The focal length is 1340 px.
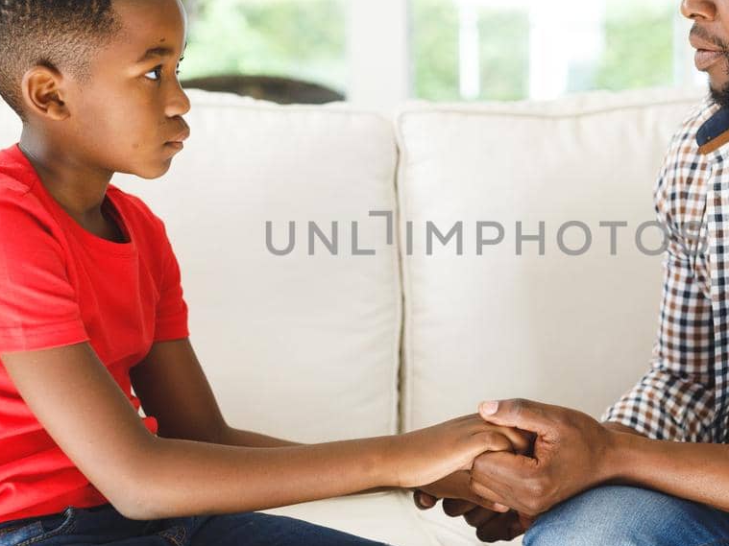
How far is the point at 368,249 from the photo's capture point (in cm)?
187

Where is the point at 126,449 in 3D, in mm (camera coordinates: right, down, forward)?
(-209, 156, 1212)

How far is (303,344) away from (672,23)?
128cm

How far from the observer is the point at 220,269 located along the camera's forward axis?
1816 mm

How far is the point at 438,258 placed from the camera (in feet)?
6.08

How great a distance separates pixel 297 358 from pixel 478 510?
436mm

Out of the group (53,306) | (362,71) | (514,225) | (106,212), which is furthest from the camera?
(362,71)

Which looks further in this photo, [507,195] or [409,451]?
[507,195]

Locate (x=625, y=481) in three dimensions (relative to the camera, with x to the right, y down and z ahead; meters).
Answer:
(0.26, 0.21, 1.34)

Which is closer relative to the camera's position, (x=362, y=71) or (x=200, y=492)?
(x=200, y=492)

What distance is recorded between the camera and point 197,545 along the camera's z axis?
136cm

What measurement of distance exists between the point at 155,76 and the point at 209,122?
551 mm

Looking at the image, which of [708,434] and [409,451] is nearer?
[409,451]

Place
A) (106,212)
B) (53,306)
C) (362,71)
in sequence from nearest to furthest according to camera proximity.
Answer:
(53,306) < (106,212) < (362,71)

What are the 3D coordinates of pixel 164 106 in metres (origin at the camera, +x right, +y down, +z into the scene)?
(-0.19, -0.16, 1.32)

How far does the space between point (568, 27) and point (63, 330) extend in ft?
7.27

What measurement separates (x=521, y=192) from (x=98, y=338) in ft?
2.30

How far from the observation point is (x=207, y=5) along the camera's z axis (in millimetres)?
5513

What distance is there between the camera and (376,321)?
1864mm

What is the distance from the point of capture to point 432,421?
185 cm

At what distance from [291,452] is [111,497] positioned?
167 millimetres

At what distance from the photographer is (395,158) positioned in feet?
6.25

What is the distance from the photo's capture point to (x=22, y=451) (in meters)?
1.28
